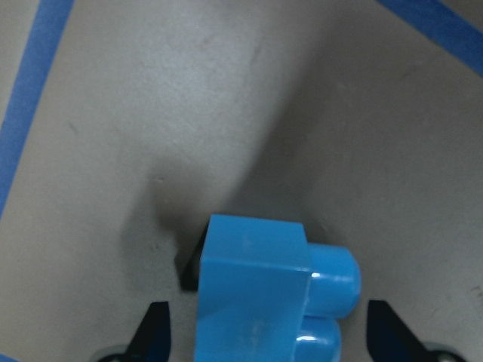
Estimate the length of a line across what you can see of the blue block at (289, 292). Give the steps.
Actual span: about 5.8 cm
Opposite edges: (199, 287), (357, 296)
Span in the image = sqrt((357 - 199)^2 + (296 - 287)^2) = 158 px
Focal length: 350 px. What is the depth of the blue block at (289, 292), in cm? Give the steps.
Depth = focal length * actual span / span in the image = 350 * 5.8 / 158 = 12.8 cm
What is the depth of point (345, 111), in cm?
12.5
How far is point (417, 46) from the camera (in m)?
0.115
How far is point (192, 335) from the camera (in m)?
0.172
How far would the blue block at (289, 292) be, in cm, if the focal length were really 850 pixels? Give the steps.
Depth = focal length * actual span / span in the image = 850 * 5.8 / 158 = 31.2 cm
